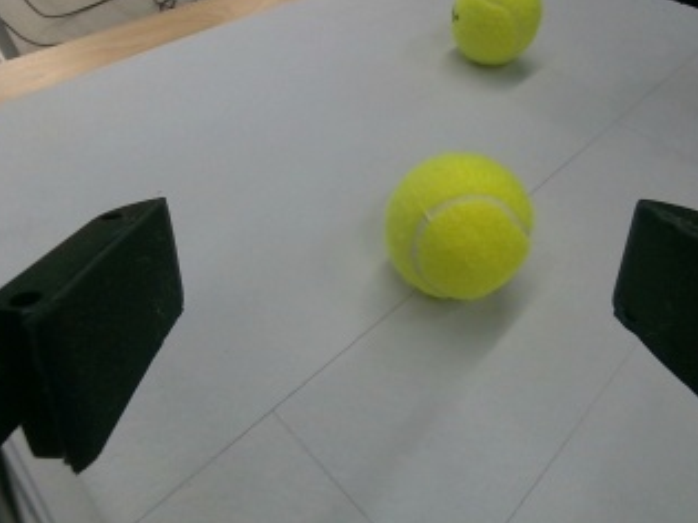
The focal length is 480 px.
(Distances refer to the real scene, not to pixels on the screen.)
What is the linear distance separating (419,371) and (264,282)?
0.086 m

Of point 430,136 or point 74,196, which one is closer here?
point 74,196

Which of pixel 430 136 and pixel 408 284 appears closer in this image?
pixel 408 284

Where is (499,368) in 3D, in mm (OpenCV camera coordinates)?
(67, 47, 209)

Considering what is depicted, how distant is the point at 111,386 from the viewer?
0.241ft

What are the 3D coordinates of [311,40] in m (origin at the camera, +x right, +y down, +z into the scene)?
(-0.031, -0.182, 0.398)

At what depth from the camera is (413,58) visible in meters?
0.382

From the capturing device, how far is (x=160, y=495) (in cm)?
17.5

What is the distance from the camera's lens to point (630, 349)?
8.51 inches

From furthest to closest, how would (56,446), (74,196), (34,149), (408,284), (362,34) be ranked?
(362,34) > (34,149) > (74,196) > (408,284) > (56,446)

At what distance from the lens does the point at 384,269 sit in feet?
0.800

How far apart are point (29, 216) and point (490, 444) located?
0.853 ft

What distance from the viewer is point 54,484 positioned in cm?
17.6

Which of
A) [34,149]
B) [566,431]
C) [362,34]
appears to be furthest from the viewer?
[362,34]

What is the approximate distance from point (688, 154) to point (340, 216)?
0.792ft

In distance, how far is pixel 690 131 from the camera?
0.328 meters

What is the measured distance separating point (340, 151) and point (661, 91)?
262 mm

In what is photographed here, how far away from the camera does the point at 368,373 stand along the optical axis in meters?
0.207

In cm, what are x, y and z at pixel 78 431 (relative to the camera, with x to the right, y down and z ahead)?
(-3.7, 2.3, 6.8)

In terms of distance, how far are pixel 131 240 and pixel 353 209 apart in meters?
0.196

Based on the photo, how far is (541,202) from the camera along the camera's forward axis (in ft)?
0.915

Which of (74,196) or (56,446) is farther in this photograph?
(74,196)

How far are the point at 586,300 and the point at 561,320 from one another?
2.0cm
